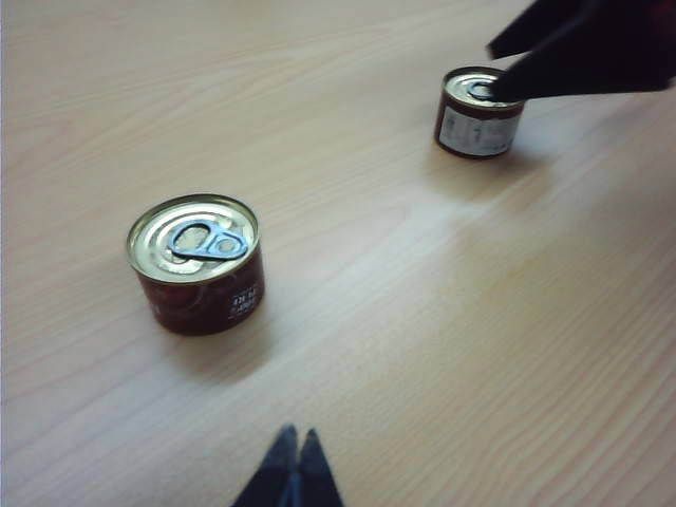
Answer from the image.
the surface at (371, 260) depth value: 10 inches.
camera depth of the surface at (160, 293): 8 inches.
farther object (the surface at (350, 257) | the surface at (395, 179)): The surface at (395, 179).
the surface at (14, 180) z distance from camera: 11 inches.
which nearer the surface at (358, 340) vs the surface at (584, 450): The surface at (584, 450).
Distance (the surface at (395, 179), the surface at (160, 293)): 6 inches.
